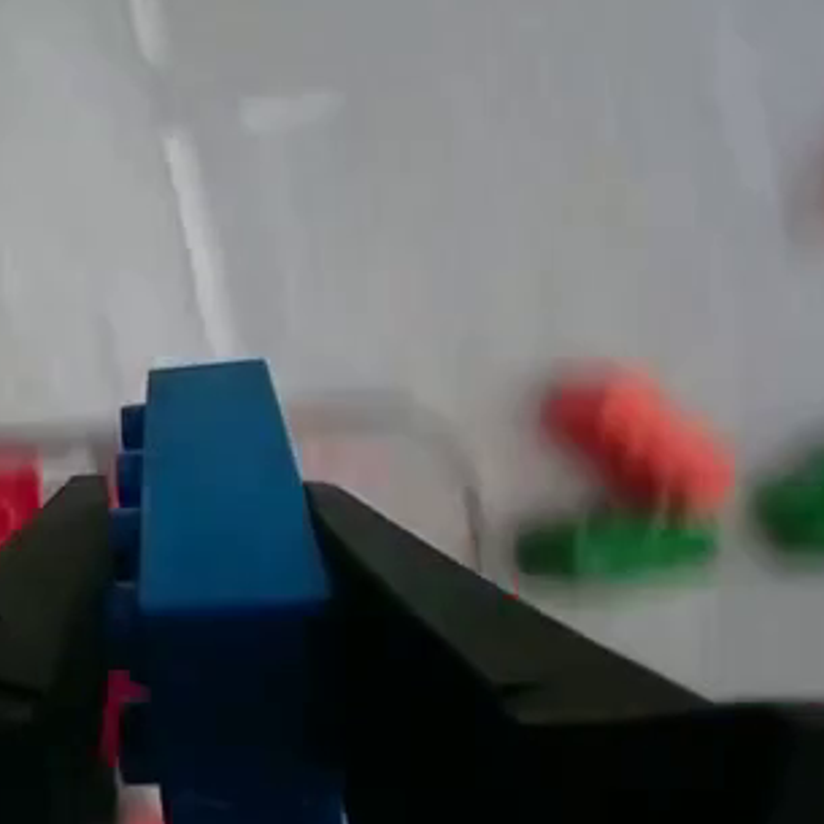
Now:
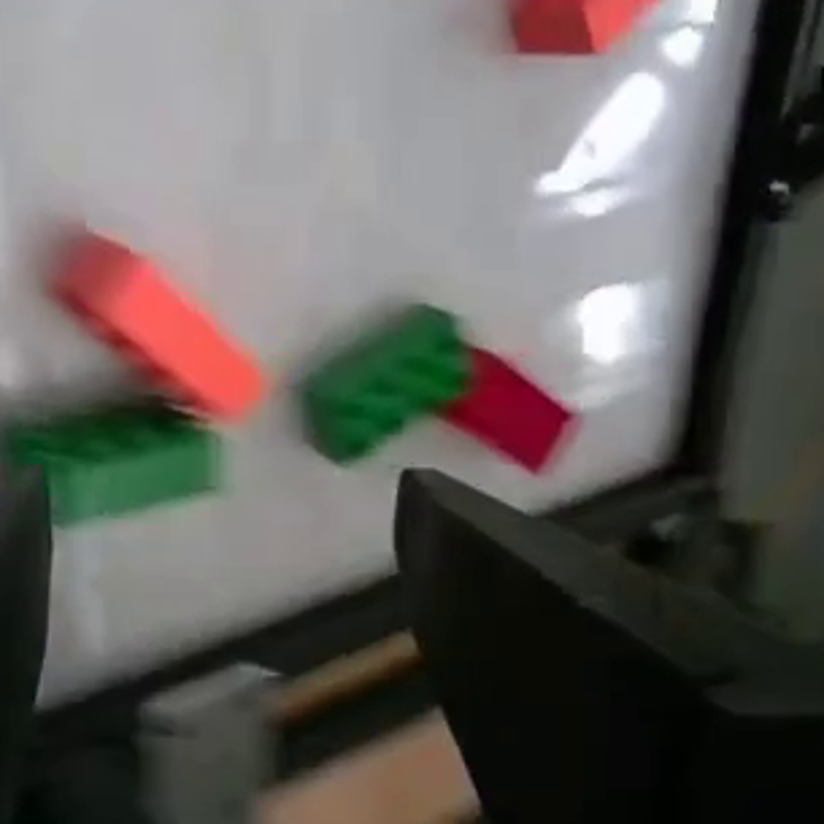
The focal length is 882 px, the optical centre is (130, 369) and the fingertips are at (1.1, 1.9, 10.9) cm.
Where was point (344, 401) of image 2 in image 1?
[803, 509]
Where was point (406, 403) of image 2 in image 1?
out of view
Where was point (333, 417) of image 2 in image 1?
[797, 521]
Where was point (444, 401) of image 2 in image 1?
out of view
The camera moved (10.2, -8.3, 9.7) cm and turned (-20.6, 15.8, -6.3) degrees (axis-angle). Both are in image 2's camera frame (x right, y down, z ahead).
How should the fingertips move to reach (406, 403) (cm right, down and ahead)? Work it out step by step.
Match in image 1: out of view, so can't triangulate
Depth ≈ 32.1 cm
Right of the camera = (x - centre x) * depth / focal length = (406 - 130) * 32.1 / 882 = 10.0 cm
Down from the camera = (y - centre y) * depth / focal length = (403 - 369) * 32.1 / 882 = 1.2 cm
From the fingertips = (right, down, depth) - fingertips = (10.0, 1.2, 32.1) - (1.1, 1.9, 10.9) = (8.9, -0.7, 21.2) cm
Between the fingers? no
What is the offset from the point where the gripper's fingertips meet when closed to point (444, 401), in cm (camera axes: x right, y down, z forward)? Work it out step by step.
Match in image 1: out of view, so can't triangulate
Depth ≈ 33.0 cm
Right of the camera = (x - centre x) * depth / focal length = (444 - 130) * 33.0 / 882 = 11.7 cm
Down from the camera = (y - centre y) * depth / focal length = (401 - 369) * 33.0 / 882 = 1.2 cm
From the fingertips = (right, down, depth) - fingertips = (11.7, 1.2, 33.0) - (1.1, 1.9, 10.9) = (10.6, -0.7, 22.1) cm
Between the fingers? no
